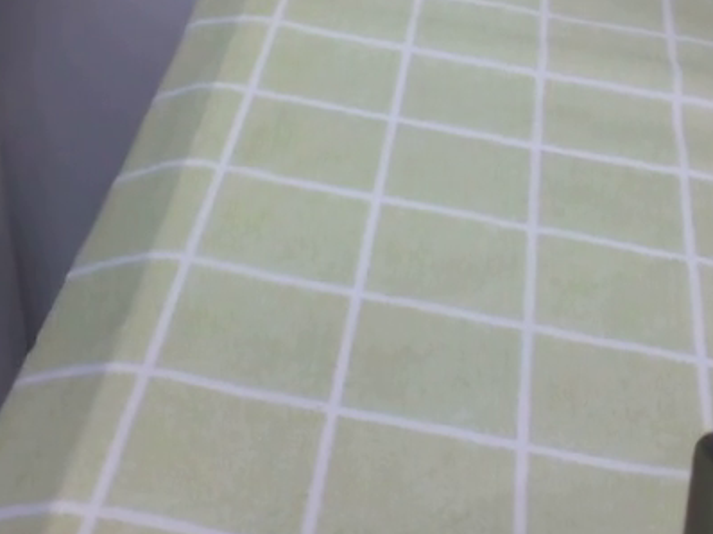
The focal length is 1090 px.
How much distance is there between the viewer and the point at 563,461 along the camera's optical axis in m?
0.27

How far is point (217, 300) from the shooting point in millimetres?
292

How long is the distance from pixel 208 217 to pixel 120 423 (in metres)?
0.07

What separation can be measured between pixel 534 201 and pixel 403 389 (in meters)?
0.09

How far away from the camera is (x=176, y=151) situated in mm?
335

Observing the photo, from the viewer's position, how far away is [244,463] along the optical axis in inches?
10.14

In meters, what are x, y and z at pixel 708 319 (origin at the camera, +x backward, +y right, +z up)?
(-0.310, 0.099, -0.015)

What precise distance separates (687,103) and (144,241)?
0.650 ft

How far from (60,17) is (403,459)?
477 millimetres

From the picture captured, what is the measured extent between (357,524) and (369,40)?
195mm

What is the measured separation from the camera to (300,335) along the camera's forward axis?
0.29 meters

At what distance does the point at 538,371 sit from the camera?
288mm

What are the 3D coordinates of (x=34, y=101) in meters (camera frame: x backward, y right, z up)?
(-0.703, -0.207, 0.107)

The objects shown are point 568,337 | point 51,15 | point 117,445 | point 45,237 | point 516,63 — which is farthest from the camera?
point 45,237

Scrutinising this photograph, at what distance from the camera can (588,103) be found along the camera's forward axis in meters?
0.38

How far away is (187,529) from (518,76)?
0.687 feet

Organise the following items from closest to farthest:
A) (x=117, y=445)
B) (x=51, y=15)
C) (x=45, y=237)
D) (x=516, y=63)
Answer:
(x=117, y=445), (x=516, y=63), (x=51, y=15), (x=45, y=237)

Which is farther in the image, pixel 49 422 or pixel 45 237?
pixel 45 237

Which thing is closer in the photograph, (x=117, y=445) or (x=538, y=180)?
(x=117, y=445)

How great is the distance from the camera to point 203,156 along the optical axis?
33.2cm

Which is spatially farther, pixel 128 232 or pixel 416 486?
pixel 128 232

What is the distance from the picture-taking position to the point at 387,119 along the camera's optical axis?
1.167ft

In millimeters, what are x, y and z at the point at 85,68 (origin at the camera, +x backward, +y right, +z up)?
(-679, -169, 124)
